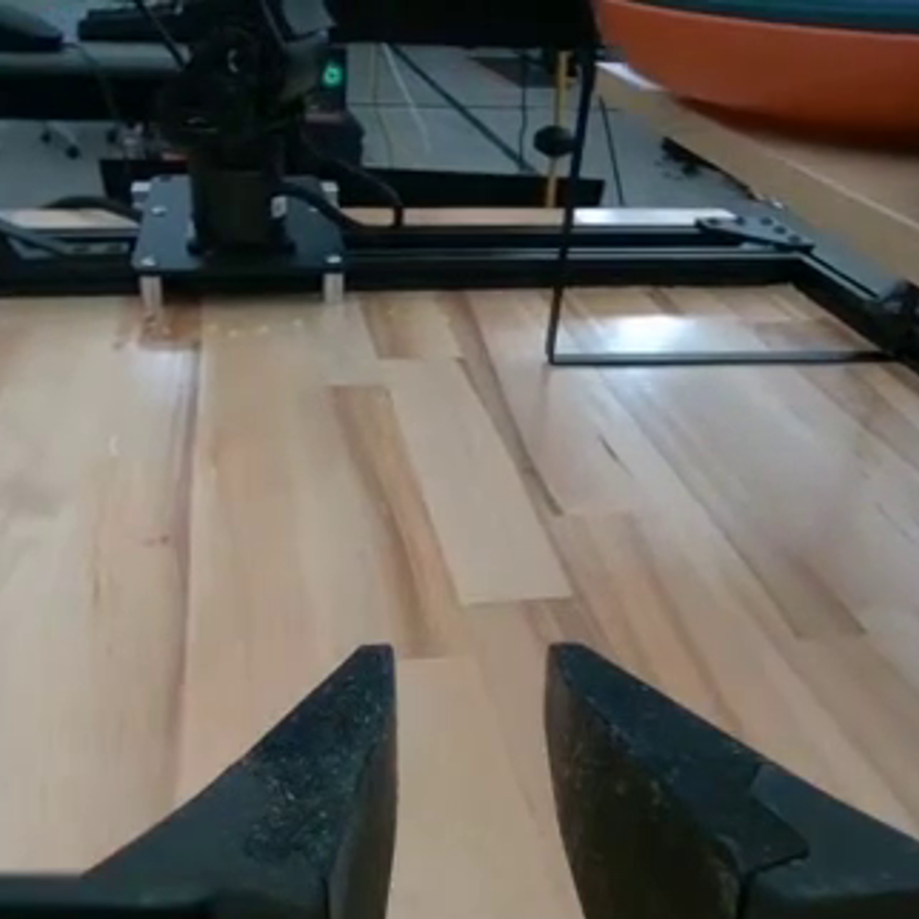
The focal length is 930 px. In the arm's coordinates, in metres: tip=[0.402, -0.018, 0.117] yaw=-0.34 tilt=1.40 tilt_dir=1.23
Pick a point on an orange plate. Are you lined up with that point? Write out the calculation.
Orange plate: pixel (803, 75)
Spot straight below the gripper: below the image
Gap right in the image ≈ 0.102 m
Gap up in the image ≈ 0.208 m
Image right, in the arm's axes = (cos(yaw), sin(yaw)) = (cos(-0.34), sin(-0.34)) = (0.943, -0.333)
Image up, in the arm's axes = (-sin(yaw), cos(yaw)) = (0.333, 0.943)
Move = gap right × image right + gap up × image up = 0.102 × (0.943, -0.333) + 0.208 × (0.333, 0.943) = (0.165, 0.162) m
Goal = tip + move = (0.402, -0.018) + (0.165, 0.162) = (0.567, 0.144) m
Distance to move = √(0.165² + 0.162²) = 0.231 m
Lined up (within 0.02 m)? 0.231 ≥ 0.02, so no
